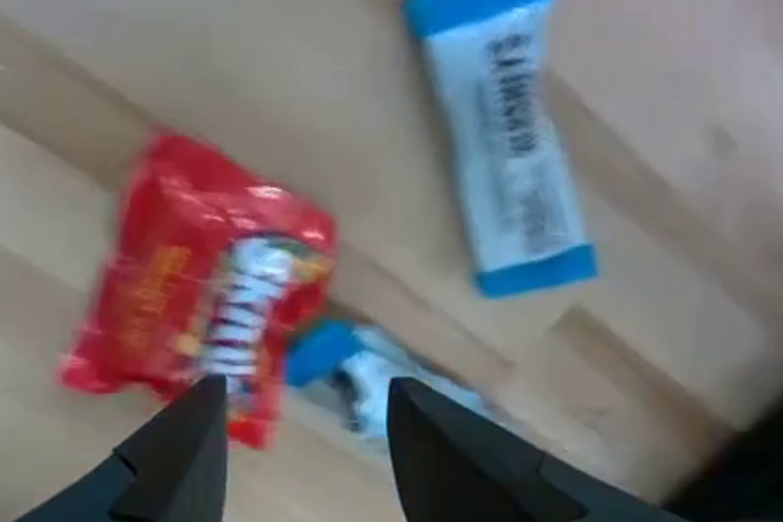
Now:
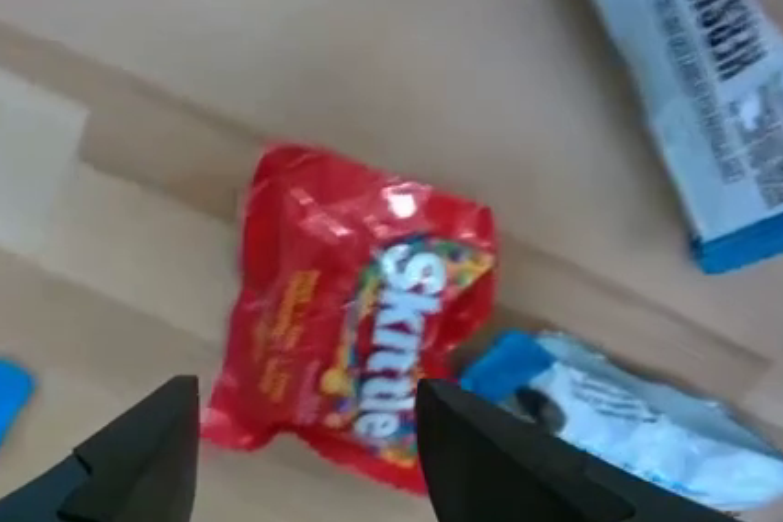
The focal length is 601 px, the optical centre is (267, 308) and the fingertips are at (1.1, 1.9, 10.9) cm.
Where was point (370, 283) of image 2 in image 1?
[229, 267]
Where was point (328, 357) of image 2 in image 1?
[185, 323]
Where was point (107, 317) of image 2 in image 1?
out of view
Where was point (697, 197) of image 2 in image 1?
[483, 239]
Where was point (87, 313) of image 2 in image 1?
out of view
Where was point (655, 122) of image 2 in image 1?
[462, 177]
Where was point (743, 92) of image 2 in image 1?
[522, 170]
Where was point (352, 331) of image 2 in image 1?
[209, 304]
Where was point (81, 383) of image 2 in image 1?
out of view
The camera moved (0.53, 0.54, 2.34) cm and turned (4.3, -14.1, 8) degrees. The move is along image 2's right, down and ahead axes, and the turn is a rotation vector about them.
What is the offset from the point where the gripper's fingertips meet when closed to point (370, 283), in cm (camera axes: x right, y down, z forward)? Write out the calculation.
Same point in image 1: (229, 267)
Lens distortion: small
Corrected for the turn = (229, 267) rotated by (-4.3, 14.1, -8) degrees = (375, 307)
Parallax in y = 307 - 283 = 24 px
Pixels from centre = 307 - 308 = -1 px
Depth = (focal length * move down - pixels from centre * move ahead) / parallax = (601 * 0.54 - (-1) * 2.34) / 24 = (324.54 - (-2.34)) / 24 = 326.88 / 24 = 13.6 cm
Right of the camera = (x - centre x) * depth / focal length = (370 - 267) * 13.6 / 601 = 2.3 cm
Down from the camera = (y - centre y) * depth / focal length = (283 - 308) * 13.6 / 601 = -0.6 cm
From the fingertips = (right, down, depth) - fingertips = (2.3, -0.6, 13.6) - (1.1, 1.9, 10.9) = (1.2, -2.5, 2.7) cm
Is that point where the fingertips would close? no
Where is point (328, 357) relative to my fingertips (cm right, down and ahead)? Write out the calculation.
Same point in image 1: (185, 323)
Lens distortion: small
Corrected for the turn = (185, 323) rotated by (-4.3, 14.1, -8) degrees = (339, 369)
Parallax in y = 369 - 357 = 12 px
Pixels from centre = 369 - 308 = 61 px
Depth = (focal length * move down - pixels from centre * move ahead) / parallax = (601 * 0.54 - 61 * 2.34) / 12 = (324.54 - 142.74) / 12 = 181.8 / 12 = 15.2 cm
Right of the camera = (x - centre x) * depth / focal length = (328 - 267) * 15.2 / 601 = 1.5 cm
Down from the camera = (y - centre y) * depth / focal length = (357 - 308) * 15.2 / 601 = 1.2 cm
From the fingertips = (right, down, depth) - fingertips = (1.5, 1.2, 15.2) - (1.1, 1.9, 10.9) = (0.4, -0.7, 4.3) cm
Is that point where the fingertips would close? no
